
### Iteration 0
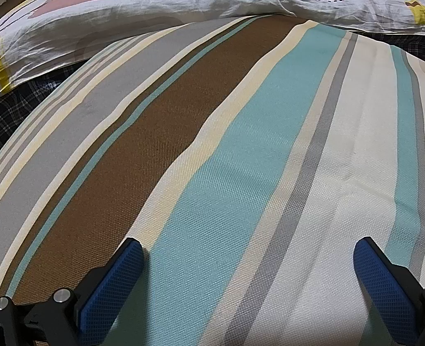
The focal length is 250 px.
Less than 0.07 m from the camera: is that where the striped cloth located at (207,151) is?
nope
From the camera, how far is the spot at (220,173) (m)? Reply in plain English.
The distance from the camera to the spot at (220,173) is 0.14 m.
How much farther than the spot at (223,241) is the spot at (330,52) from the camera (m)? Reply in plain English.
With the spot at (223,241) set to zero depth, the spot at (330,52) sits at 0.10 m.

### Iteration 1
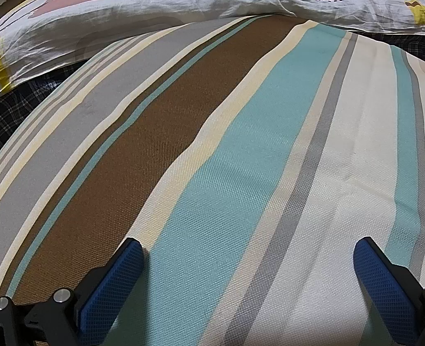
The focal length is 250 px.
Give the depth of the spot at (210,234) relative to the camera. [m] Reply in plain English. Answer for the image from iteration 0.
Looking through the camera, the spot at (210,234) is about 0.12 m away.
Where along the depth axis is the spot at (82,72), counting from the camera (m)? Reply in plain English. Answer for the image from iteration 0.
From the lens, the spot at (82,72) is about 0.23 m away.
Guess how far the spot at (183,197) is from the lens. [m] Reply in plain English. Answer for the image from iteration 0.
The estimated depth of the spot at (183,197) from the camera is 0.13 m.
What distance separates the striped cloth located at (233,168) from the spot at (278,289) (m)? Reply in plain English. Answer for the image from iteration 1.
The segment joining the striped cloth located at (233,168) and the spot at (278,289) has a length of 0.07 m.
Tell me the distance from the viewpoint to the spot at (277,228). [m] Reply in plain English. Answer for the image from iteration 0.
From the lens, the spot at (277,228) is about 0.12 m away.
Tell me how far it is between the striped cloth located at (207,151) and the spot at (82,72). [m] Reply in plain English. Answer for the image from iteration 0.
Between the striped cloth located at (207,151) and the spot at (82,72), the distance is 0.19 m.
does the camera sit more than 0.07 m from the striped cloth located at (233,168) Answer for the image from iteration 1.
yep
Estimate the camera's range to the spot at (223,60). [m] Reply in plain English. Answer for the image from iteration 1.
The spot at (223,60) is at a depth of 0.21 m.
